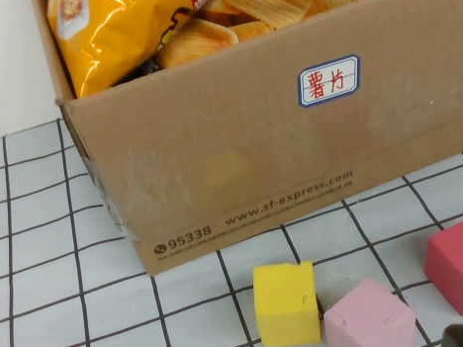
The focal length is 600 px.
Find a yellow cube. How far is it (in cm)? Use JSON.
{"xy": [286, 307], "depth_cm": 34.1}
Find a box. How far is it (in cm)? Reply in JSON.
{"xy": [211, 150], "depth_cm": 35.0}
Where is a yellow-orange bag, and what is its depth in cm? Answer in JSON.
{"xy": [112, 19], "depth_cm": 32.8}
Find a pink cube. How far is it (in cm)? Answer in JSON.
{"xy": [369, 325], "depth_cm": 32.5}
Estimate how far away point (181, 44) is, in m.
0.401
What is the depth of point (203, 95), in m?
0.320
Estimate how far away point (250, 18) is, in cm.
38.4
